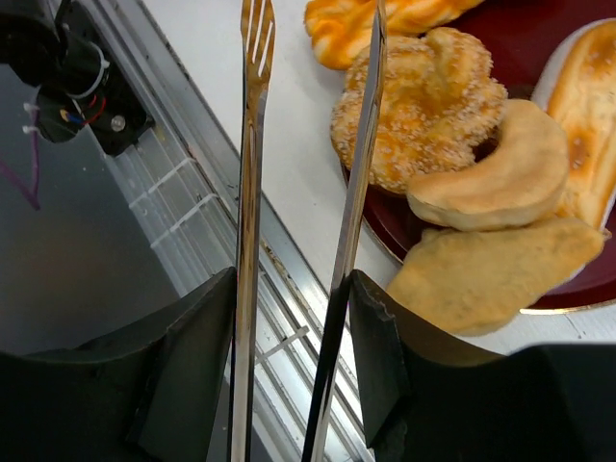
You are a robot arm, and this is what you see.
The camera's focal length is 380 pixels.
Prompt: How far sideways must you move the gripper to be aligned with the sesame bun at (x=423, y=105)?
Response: Should be 9.3 centimeters right.

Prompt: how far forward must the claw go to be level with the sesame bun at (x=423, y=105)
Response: 17.7 centimeters along the approach axis.

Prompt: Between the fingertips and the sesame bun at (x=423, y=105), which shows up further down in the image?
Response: The fingertips are further down in the image.

